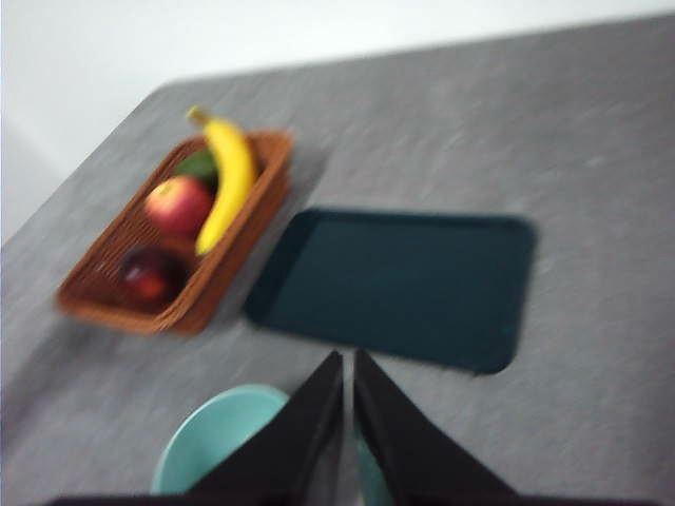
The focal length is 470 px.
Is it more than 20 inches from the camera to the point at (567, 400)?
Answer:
No
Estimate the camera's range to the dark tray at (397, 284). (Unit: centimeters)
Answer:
44.4 centimeters
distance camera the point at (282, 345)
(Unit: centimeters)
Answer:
44.8 centimeters
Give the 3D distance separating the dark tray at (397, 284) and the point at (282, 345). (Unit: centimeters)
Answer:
12.3 centimeters
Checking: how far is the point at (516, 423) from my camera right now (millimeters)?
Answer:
334 millimeters
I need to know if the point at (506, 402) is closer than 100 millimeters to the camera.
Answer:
No
